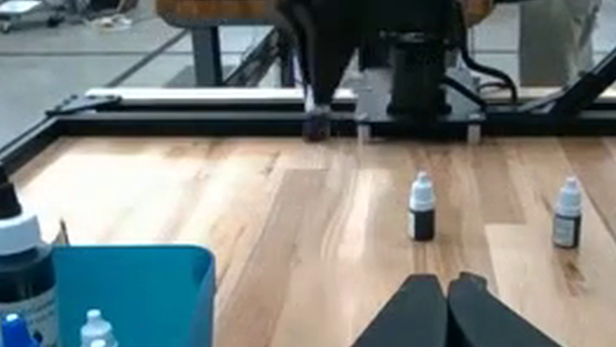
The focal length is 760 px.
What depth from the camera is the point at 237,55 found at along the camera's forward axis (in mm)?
2606

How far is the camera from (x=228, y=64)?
2.48m

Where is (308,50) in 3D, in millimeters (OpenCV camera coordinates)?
(1, -86, 534)

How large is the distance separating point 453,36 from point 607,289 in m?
0.35

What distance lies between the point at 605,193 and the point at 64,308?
0.44 m

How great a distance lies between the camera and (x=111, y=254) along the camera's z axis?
1.340 ft

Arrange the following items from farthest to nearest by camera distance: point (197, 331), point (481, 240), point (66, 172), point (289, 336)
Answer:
1. point (66, 172)
2. point (481, 240)
3. point (289, 336)
4. point (197, 331)

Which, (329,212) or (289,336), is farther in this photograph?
(329,212)

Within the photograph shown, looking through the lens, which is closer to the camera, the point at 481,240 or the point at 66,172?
the point at 481,240

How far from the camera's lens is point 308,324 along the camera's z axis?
0.46 metres

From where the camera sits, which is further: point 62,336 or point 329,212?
point 329,212

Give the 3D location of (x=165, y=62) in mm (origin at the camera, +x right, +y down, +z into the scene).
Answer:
(-742, -585, 4099)

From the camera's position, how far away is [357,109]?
83.1cm

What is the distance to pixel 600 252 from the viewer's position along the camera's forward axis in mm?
526

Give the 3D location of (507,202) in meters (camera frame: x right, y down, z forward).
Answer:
(0.168, 0.025, 0.625)

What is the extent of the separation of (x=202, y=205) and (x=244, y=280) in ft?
0.51

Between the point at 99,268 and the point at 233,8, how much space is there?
5.497 ft

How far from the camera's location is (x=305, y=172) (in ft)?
2.38

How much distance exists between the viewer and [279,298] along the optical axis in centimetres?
49.3

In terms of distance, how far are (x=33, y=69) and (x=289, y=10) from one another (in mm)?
3891

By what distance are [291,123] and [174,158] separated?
14.2 cm

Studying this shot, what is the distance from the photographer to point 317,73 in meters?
0.54

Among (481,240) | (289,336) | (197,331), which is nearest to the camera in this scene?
(197,331)
